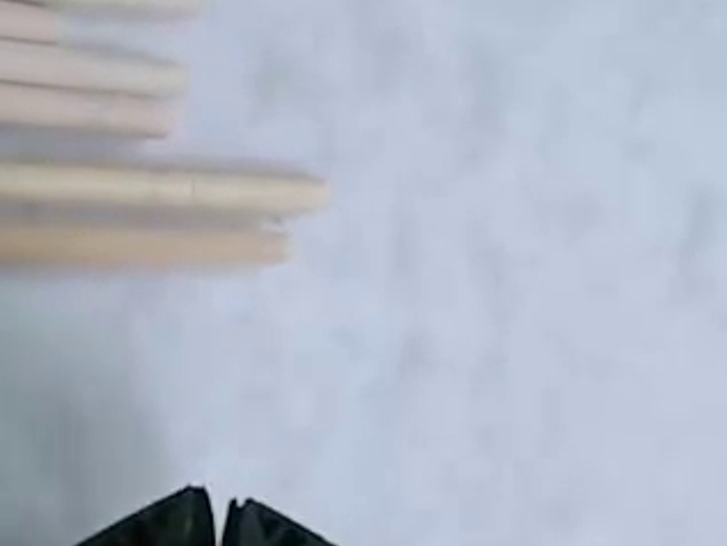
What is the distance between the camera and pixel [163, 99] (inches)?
5.7 in
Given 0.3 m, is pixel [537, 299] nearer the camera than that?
yes
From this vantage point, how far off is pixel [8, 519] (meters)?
0.130 m
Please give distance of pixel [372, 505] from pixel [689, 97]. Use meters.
0.089 m
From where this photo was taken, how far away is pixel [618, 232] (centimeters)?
17.5 cm
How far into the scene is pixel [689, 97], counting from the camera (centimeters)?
18.3 cm
